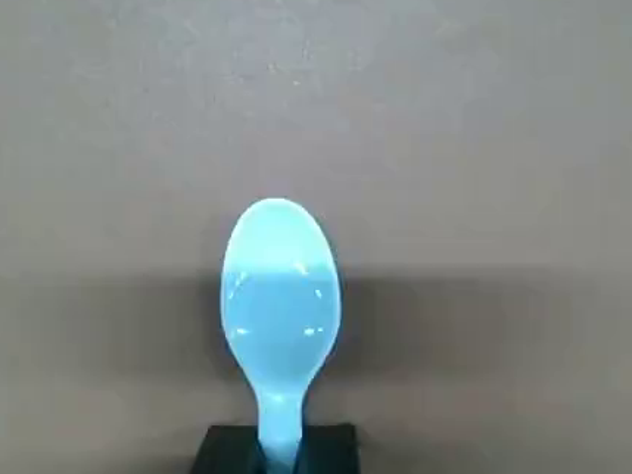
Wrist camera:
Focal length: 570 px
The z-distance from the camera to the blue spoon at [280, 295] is fourteen centimetres.
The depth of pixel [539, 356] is sixteen centimetres.
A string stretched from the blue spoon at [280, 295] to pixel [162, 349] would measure four centimetres.
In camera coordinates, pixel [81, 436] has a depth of sixteen centimetres.
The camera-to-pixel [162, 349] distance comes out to sixteen centimetres.
